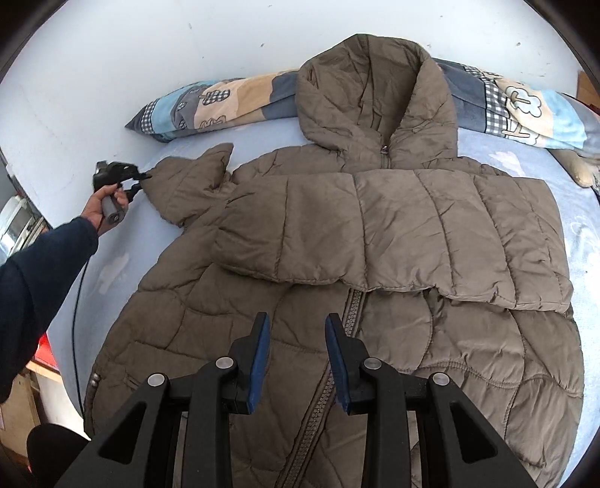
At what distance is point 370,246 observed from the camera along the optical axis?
0.182 metres

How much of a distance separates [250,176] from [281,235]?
0.644ft

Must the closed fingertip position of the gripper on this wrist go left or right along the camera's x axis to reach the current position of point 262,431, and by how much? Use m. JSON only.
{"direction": "left", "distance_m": 0.025}

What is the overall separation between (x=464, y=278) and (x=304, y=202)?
0.543 feet

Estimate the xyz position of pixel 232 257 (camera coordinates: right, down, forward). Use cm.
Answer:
(-5.9, 0.0, 20.4)

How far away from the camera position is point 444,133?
26.7cm

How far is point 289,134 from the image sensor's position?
504 millimetres

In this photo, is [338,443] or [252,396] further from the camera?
[338,443]

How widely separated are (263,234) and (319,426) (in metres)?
0.165

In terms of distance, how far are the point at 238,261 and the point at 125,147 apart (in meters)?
0.943

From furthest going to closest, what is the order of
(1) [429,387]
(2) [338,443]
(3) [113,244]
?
1. (3) [113,244]
2. (2) [338,443]
3. (1) [429,387]

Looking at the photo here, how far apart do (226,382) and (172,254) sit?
0.783ft

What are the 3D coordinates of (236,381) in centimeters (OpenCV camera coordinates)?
(-2.1, 4.3, 7.0)

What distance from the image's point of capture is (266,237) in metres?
0.205

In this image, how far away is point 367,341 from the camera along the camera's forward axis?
15.4 centimetres

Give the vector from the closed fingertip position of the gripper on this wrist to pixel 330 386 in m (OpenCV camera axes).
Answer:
(0.022, 0.053, 0.011)

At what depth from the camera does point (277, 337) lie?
0.174 metres

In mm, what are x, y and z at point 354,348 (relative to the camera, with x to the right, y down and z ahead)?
(24, 37, 87)

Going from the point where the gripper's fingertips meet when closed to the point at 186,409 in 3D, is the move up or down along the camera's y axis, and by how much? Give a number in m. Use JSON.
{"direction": "down", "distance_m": 0.018}

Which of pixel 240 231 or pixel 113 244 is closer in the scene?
pixel 240 231

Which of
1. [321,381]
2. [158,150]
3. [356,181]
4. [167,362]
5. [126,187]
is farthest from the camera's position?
[158,150]

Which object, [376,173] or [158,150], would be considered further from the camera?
[158,150]

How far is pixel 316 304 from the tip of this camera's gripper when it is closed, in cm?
5.8

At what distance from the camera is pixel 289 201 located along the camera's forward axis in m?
0.229

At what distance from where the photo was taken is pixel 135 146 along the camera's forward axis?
71.5 cm

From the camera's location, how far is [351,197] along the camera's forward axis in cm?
22.2

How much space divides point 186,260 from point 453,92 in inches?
25.81
